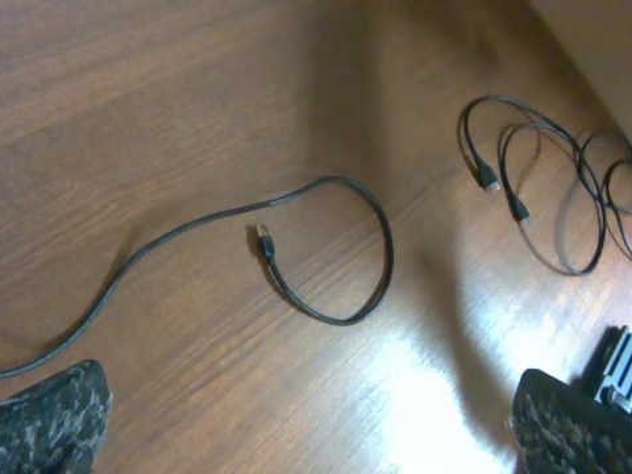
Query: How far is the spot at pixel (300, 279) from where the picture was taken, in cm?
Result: Somewhere near 43.6 cm.
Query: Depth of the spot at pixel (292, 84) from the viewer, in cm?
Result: Its depth is about 50.2 cm.
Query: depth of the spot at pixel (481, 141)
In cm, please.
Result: Somewhere near 61.1 cm.
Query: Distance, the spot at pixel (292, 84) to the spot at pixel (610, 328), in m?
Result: About 0.561 m apart.
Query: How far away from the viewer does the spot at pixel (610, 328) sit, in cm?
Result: Roughly 61.1 cm.
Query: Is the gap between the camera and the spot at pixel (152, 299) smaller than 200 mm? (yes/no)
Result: no
